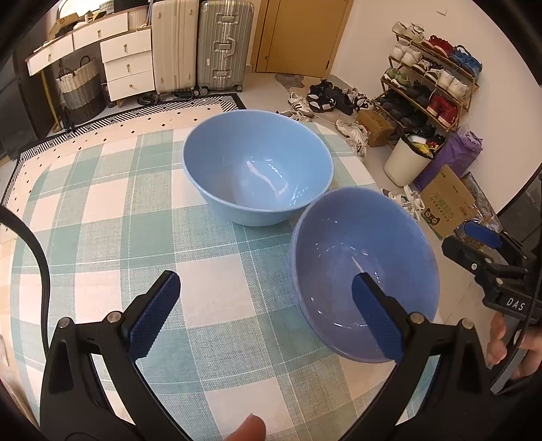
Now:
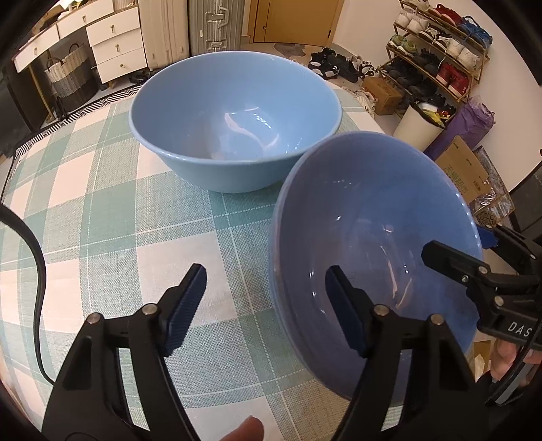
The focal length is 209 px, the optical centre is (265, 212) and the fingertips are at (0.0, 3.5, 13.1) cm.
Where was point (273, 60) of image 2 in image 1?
[284, 121]
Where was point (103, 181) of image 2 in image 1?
[140, 206]
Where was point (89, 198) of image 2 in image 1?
[128, 220]
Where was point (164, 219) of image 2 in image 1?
[199, 242]
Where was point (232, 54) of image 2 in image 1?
[254, 115]
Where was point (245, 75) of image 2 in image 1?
[261, 131]
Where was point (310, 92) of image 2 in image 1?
[312, 153]
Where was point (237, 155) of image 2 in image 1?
[254, 197]
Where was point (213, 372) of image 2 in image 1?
[237, 358]
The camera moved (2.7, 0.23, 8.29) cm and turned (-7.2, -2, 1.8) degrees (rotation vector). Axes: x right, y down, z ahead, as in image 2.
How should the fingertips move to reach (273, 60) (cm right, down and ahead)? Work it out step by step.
Same point in image 1: (284, 121)
Lens distortion: too large to triangulate
Depth by eye ~ 19.1 cm
Right of the camera ~ 0.9 cm
Down from the camera ~ -17.1 cm
Offset = (right, down, depth) - fingertips = (0.9, -17.1, 19.1) - (0.0, 3.5, 13.1) = (0.9, -20.6, 6.0) cm
Between the fingers? no
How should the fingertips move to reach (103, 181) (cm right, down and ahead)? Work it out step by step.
Same point in image 1: (140, 206)
Lens distortion: too large to triangulate
Depth by eye ~ 21.8 cm
Right of the camera ~ -22.0 cm
Down from the camera ~ -4.2 cm
Offset = (right, down, depth) - fingertips = (-22.0, -4.2, 21.8) - (0.0, 3.5, 13.1) = (-22.0, -7.7, 8.7) cm
Between the fingers? no
